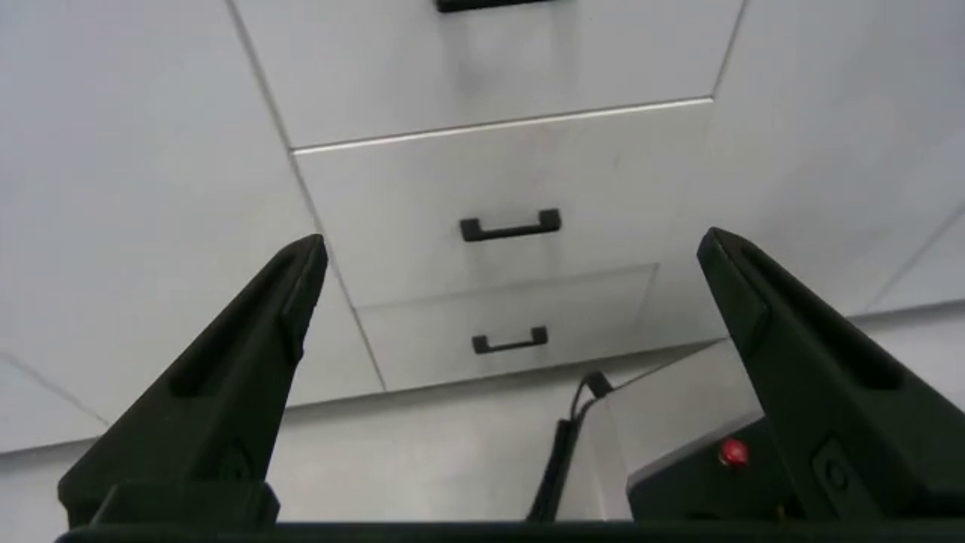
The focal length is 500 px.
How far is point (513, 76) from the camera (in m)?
0.38
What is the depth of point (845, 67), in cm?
43.8
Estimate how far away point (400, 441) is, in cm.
74.3
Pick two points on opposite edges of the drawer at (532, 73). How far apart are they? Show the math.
Physical span ≈ 36.1 cm
Edge pixels: (264, 73), (718, 73)
Span in pixels = 718 - 264 = 454 px
